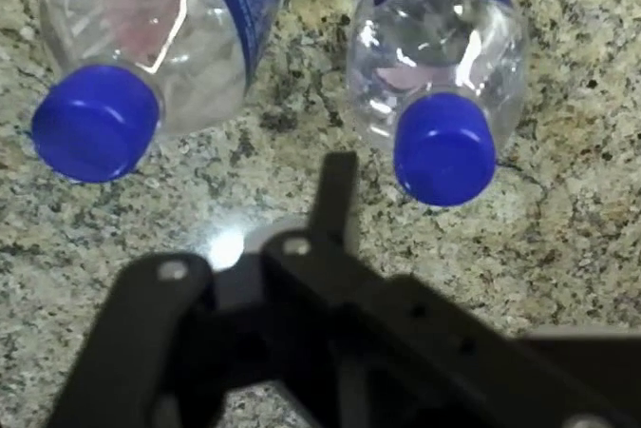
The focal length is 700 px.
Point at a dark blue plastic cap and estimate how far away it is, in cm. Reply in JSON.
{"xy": [99, 110], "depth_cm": 18.9}
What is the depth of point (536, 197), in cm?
43.8
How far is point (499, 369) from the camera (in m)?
0.080
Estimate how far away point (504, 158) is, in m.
0.421
